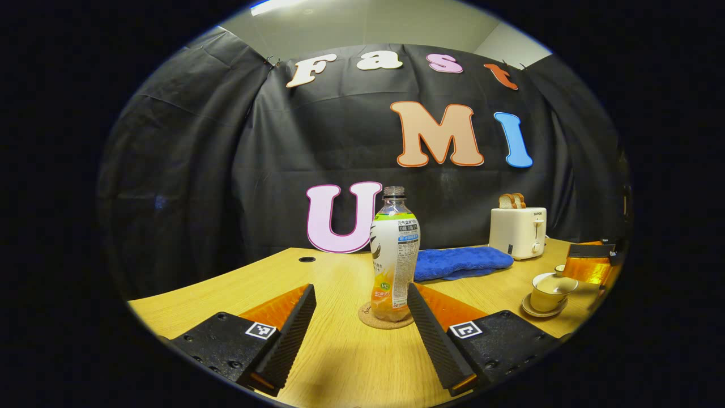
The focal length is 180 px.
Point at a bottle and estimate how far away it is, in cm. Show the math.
Position in the image: (393, 228)
Edges: (371, 253), (417, 255)
Size in the image = √((417 − 371)² + (255 − 253)²) = 46 px
Actual size ≈ 5.0 cm
Distance = focal length × actual size / size in the image = 180 × 5.0 / 46 = 19.6 cm
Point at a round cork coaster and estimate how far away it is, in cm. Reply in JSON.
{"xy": [369, 319], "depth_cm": 20.9}
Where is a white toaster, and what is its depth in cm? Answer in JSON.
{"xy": [510, 234], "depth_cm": 39.5}
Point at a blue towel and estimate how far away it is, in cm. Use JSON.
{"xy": [461, 262], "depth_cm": 33.0}
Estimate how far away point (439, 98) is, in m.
0.57
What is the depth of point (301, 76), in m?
0.65
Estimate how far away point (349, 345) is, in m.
0.15
